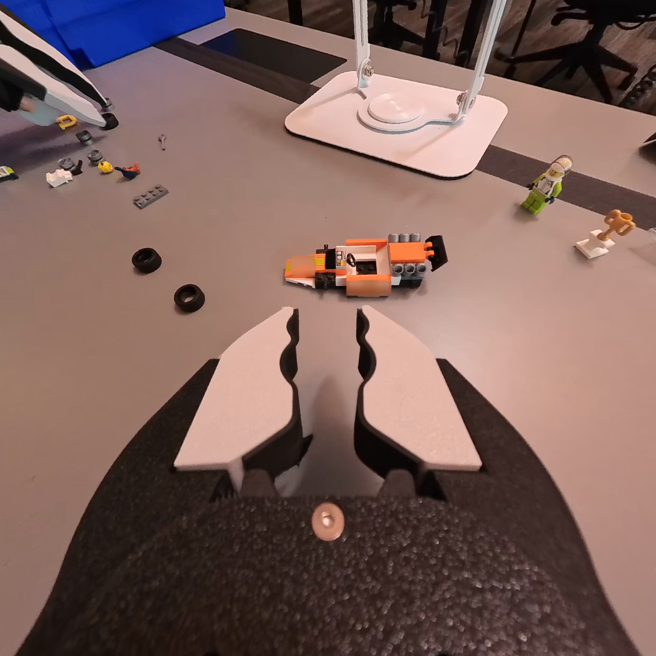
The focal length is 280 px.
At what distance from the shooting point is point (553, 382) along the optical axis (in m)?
0.17

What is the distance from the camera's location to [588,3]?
1228mm

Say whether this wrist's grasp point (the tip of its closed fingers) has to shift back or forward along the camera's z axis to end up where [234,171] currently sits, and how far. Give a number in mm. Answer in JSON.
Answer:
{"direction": "forward", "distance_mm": 151}

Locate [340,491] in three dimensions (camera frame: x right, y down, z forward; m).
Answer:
(0.007, 0.091, 0.153)

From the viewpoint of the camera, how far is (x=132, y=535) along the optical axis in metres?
0.05

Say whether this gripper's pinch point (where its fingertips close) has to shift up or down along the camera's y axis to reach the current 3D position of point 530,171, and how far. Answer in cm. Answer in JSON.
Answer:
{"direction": "up", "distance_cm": 14.5}

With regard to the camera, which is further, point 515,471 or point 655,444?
point 655,444

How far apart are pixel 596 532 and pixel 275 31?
741 millimetres

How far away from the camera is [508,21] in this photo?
220.4 cm

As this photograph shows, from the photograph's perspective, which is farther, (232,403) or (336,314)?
(336,314)

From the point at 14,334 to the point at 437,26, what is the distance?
2.15m

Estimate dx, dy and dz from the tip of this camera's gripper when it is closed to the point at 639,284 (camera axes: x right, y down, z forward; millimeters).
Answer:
(231, -24, 60)

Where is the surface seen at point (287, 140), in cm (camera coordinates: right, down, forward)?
(-4.6, -21.6, 31.8)

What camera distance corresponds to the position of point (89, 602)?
43 millimetres

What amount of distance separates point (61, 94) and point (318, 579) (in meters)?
0.47

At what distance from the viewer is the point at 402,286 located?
0.697ft

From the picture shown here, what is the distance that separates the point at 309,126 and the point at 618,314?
1.127 feet

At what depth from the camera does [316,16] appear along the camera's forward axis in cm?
249.4

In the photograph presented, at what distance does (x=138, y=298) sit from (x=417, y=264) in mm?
218

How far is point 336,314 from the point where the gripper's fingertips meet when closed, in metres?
0.06

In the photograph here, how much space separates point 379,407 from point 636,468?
7.07 inches

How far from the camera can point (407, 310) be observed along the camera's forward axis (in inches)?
8.06

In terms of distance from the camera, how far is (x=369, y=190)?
0.27 meters

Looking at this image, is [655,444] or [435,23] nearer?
[655,444]

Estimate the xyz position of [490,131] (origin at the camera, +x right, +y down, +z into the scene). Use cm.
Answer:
(17.6, -21.4, 29.9)

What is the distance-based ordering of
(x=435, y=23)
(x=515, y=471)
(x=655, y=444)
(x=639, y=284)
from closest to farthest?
(x=515, y=471) < (x=655, y=444) < (x=639, y=284) < (x=435, y=23)

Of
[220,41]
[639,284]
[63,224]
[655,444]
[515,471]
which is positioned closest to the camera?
[515,471]
